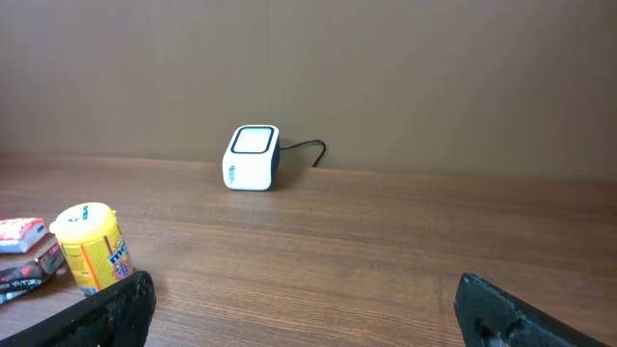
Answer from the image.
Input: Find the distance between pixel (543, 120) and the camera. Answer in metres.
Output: Approximately 0.550 metres.
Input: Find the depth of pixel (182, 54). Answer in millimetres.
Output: Approximately 631 millimetres.
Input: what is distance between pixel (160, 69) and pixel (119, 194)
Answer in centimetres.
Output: Approximately 27.1 centimetres.
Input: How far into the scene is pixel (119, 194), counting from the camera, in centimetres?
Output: Approximately 57.7 centimetres.
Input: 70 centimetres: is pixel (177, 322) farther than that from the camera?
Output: Nope.
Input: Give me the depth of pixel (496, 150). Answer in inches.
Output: Approximately 23.2 inches.
